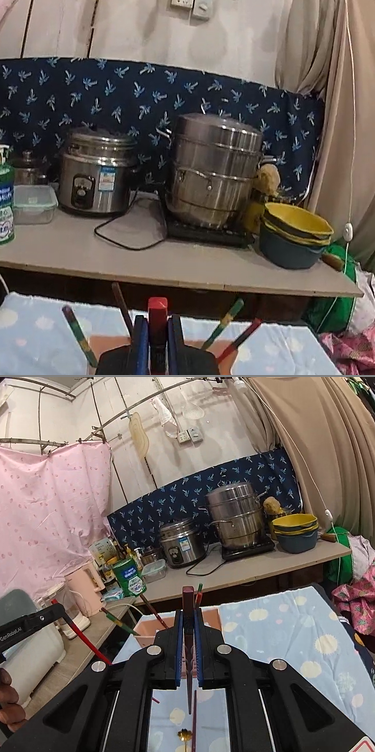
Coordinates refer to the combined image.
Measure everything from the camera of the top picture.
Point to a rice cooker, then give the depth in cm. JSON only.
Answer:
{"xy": [95, 176], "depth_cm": 90.9}

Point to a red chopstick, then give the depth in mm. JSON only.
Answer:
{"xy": [158, 319], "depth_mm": 103}

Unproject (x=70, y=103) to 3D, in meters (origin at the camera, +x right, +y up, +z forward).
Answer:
(-0.430, 0.333, 1.111)

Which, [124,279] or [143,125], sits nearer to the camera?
[124,279]

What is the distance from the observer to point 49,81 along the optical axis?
1.072 meters

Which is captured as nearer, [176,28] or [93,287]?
[93,287]

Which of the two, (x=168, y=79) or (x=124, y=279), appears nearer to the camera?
(x=124, y=279)

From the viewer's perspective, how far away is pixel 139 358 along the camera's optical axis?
0.268 ft

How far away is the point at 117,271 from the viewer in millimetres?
688

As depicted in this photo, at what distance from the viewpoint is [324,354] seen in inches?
22.37

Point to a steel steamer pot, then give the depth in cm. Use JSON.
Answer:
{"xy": [218, 170], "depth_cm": 88.9}

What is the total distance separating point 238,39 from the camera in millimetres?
1263

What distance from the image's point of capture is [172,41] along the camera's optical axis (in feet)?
3.992

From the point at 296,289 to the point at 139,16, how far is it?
115.1 centimetres

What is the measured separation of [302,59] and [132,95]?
73.4 centimetres

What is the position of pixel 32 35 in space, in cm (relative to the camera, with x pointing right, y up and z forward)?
(-61.1, 66.1, 109.3)

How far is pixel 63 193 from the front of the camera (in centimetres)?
93.3

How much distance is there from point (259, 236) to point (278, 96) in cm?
58.4

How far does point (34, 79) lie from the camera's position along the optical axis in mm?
1058

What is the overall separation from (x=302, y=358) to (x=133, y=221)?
652 mm
